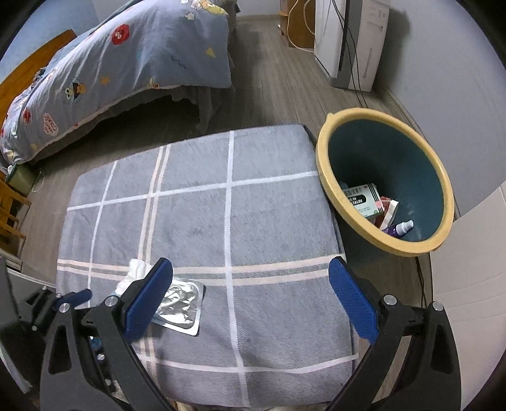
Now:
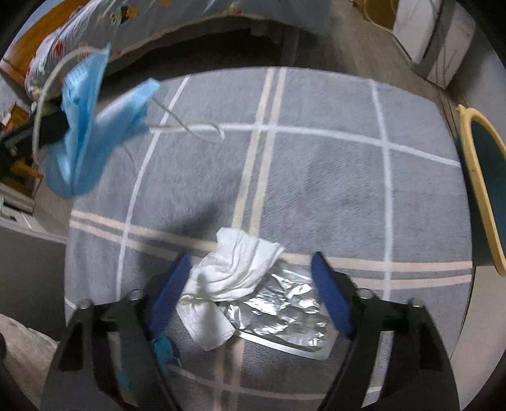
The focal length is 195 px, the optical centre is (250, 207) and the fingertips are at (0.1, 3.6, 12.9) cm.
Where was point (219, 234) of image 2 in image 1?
[130, 262]
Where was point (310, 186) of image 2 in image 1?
[175, 227]
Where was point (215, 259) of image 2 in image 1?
[129, 276]
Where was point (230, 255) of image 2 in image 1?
[134, 273]
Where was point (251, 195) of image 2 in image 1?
[146, 238]
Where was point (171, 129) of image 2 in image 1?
[108, 202]
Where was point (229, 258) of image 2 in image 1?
[134, 274]
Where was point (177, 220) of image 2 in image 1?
[114, 257]
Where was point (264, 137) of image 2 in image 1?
[153, 201]
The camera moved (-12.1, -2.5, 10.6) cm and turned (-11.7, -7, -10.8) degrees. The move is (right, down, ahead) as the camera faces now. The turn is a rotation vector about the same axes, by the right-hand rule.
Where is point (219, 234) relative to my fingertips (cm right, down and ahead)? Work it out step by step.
Same point in image 1: (130, 262)
Lens distortion: too large to triangulate
Depth ≈ 15.0 cm
Right of the camera = (x − centre x) × depth ÷ focal length = (219 − 250) × 15.0 ÷ 195 = -2.4 cm
Down from the camera = (y − centre y) × depth ÷ focal length = (234 − 207) × 15.0 ÷ 195 = 2.1 cm
From the fingertips = (right, down, depth) − fingertips = (-2.4, 2.1, 15.0) − (0.1, 3.6, 12.9) = (-2.5, -1.5, 2.1) cm
Between the fingers? no
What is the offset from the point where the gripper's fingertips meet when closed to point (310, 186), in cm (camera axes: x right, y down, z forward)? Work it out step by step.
Same point in image 1: (175, 227)
Lens distortion: too large to triangulate
Depth ≈ 15.6 cm
Right of the camera ≈ 5.0 cm
Down from the camera ≈ -1.7 cm
From the fingertips = (right, down, depth) − fingertips = (5.0, -1.7, 15.6) − (0.1, 3.6, 12.9) = (4.9, -5.3, 2.7) cm
Between the fingers? no
